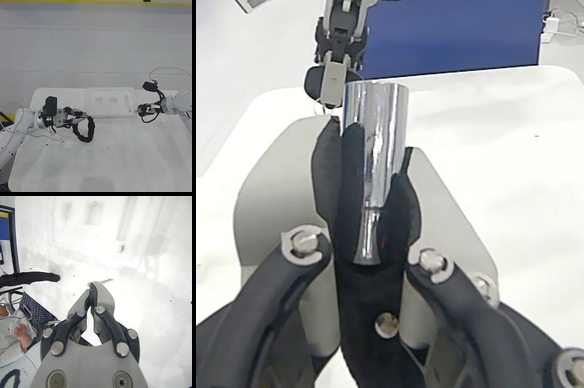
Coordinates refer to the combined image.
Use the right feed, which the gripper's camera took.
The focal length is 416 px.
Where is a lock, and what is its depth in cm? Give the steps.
Position in the image: (374, 125)
Edge pixels: (375, 80), (375, 265)
Size in the image = 265 - 80 = 185 px
True size ≈ 5.4 cm
Depth = focal length * true size / size in the image = 416 * 5.4 / 185 = 12.1 cm
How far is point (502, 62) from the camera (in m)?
0.80
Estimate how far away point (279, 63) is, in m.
2.53
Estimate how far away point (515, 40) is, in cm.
77.6
